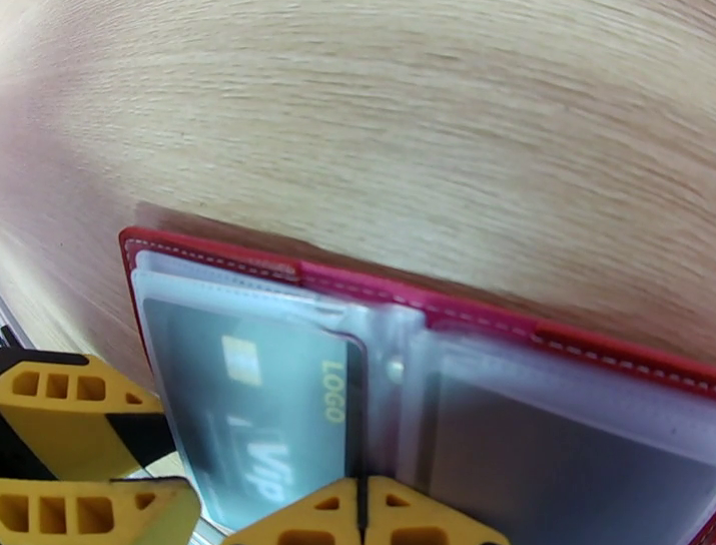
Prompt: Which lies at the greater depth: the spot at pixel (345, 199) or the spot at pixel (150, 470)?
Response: spot at pixel (150, 470)

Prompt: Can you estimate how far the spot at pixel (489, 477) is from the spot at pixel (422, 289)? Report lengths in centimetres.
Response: 3.9

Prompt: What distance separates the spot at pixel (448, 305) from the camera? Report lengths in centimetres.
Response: 6.7

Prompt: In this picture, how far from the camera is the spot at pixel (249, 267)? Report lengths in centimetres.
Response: 8.2

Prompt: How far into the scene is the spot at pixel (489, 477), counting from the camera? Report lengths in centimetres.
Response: 7.0

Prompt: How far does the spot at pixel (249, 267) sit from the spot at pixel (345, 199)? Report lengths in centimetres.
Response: 2.5

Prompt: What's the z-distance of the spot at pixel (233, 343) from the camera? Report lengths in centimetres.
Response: 8.5

